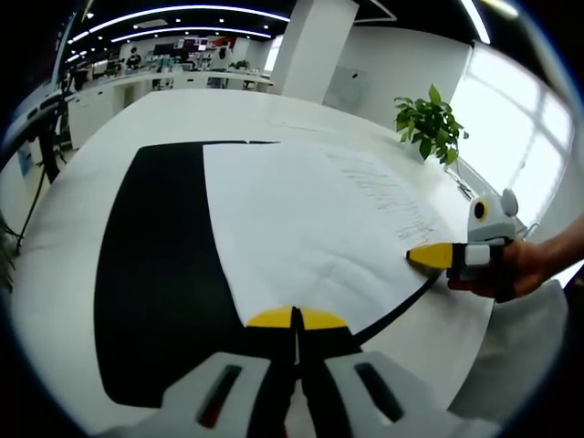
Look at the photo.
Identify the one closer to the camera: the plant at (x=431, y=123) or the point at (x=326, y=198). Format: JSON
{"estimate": "point at (x=326, y=198)"}
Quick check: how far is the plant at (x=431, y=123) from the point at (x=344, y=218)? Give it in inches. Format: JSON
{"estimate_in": 31.3}
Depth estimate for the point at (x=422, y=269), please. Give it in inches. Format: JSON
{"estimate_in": 6.9}
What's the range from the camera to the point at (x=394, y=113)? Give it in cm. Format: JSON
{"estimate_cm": 219.3}
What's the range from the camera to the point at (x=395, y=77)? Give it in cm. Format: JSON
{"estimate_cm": 197.3}
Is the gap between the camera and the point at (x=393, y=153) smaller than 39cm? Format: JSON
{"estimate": false}
